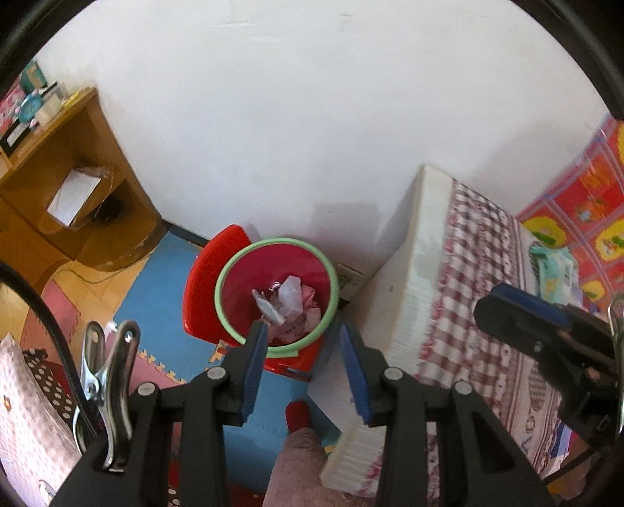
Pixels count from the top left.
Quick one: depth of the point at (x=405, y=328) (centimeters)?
19.2 cm
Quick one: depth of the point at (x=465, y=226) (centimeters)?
24.1 cm
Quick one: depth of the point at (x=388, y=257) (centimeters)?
53.4 cm
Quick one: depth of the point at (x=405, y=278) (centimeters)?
21.6 cm
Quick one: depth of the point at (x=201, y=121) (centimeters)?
38.2 cm
